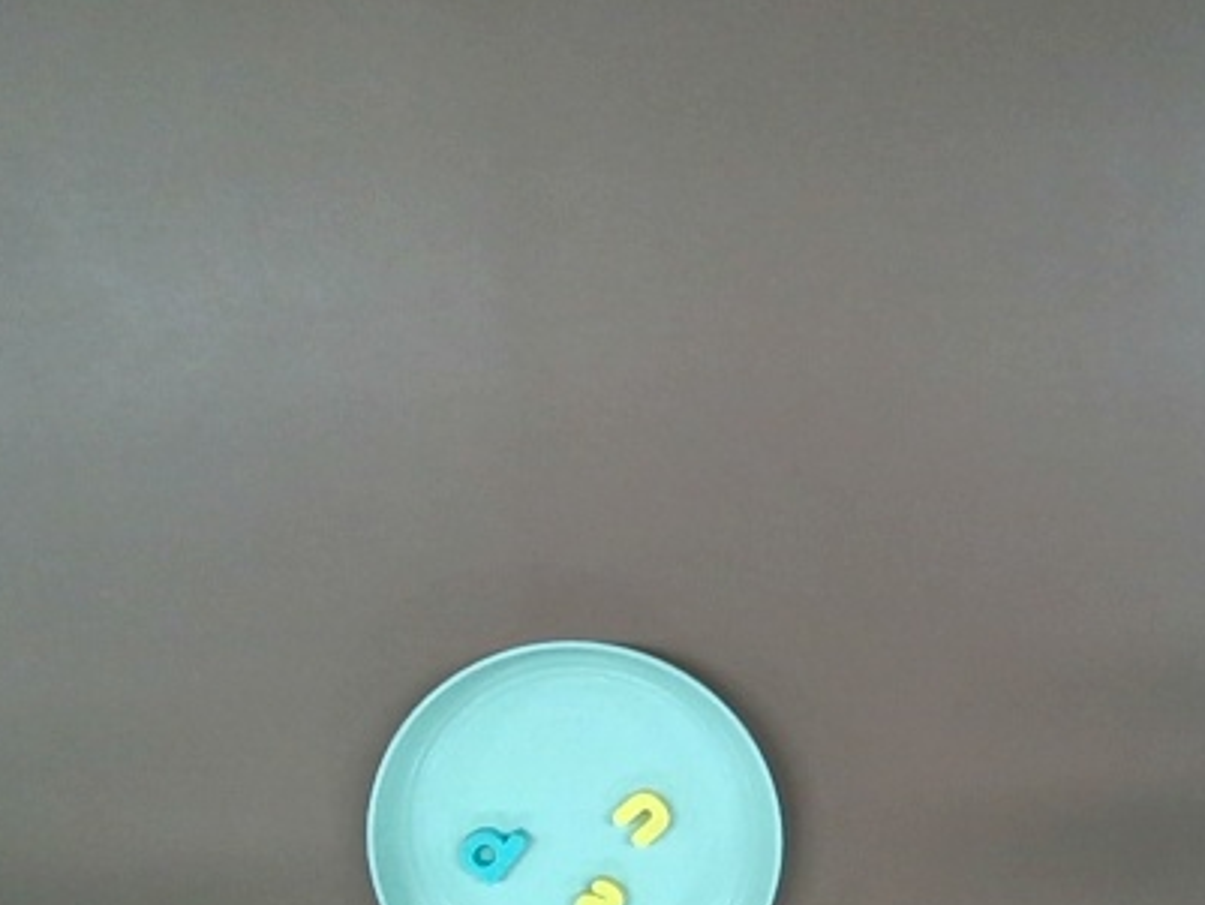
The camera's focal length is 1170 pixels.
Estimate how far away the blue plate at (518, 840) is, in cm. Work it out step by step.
Physical size: about 19.7 cm
Opposite edges: (371, 840), (779, 840)
Size in the image = 779 - 371 = 408 px
Distance = focal length * physical size / size in the image = 1170 * 19.7 / 408 = 56.5 cm
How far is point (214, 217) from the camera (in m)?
0.537
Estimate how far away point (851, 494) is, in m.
0.557
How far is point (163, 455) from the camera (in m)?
0.554
